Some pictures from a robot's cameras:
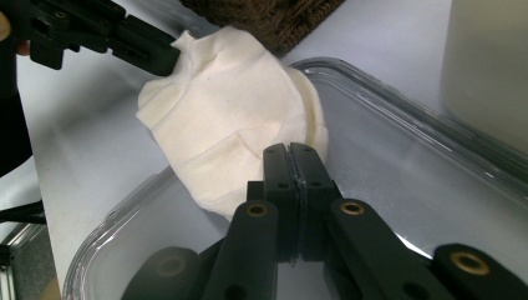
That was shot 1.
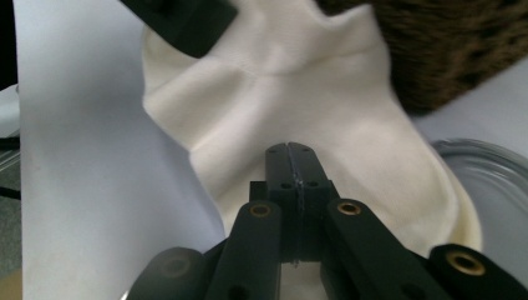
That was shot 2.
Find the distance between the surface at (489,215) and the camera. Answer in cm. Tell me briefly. 10.1 centimeters, roughly.
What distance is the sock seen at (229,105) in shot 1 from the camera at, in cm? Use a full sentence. The camera is 13.0 centimeters from the sock seen at (229,105) in shot 1.
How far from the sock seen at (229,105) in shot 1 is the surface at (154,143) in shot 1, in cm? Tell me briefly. Estimated: 8.2 centimeters.
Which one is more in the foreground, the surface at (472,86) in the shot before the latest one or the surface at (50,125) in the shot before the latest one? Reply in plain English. The surface at (472,86) in the shot before the latest one, by the look of it.
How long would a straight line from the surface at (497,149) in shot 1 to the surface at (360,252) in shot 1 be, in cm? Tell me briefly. 9.5 centimeters
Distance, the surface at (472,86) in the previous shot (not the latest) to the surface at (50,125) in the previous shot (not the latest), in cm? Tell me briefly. They're about 31.5 centimeters apart.
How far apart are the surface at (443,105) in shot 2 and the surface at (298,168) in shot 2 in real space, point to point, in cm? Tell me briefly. About 9.1 centimeters, straight-line.
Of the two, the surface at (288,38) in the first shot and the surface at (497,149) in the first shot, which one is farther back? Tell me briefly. The surface at (288,38) in the first shot is further.
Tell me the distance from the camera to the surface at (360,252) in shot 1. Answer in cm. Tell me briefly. The depth is 5.1 centimeters.
